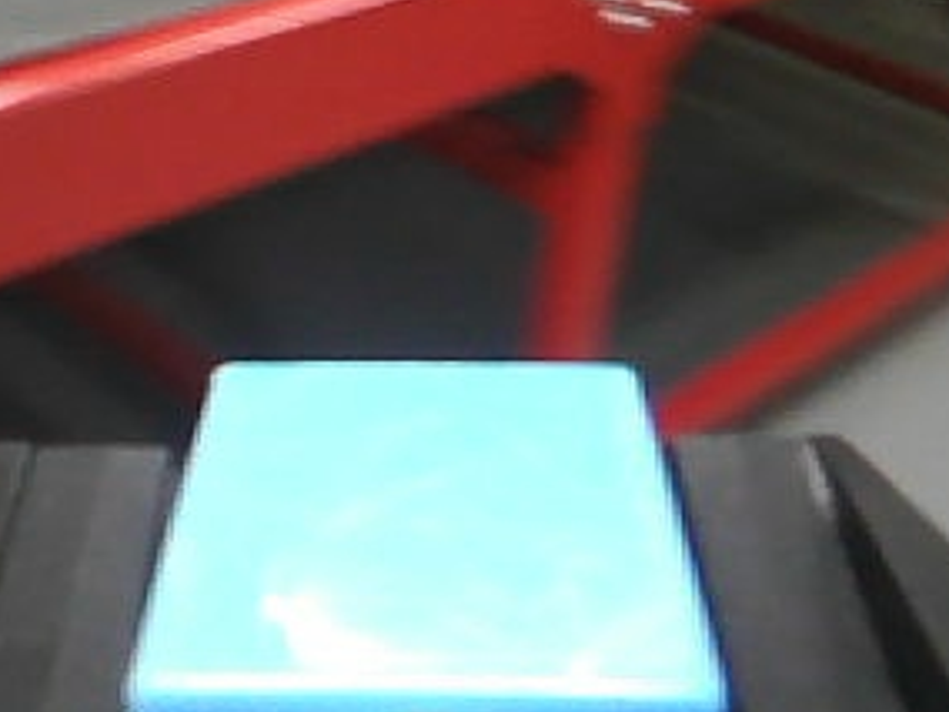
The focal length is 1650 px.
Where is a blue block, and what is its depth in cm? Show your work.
Position in the image: (429, 676)
Edges: (135, 666), (720, 666)
Size in pixels = 720 - 135 = 585 px
Real size ~ 3.2 cm
Distance = focal length * real size / size in pixels = 1650 * 3.2 / 585 = 9.0 cm
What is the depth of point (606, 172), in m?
1.131
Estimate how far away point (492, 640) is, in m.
0.092
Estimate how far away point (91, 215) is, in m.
0.759
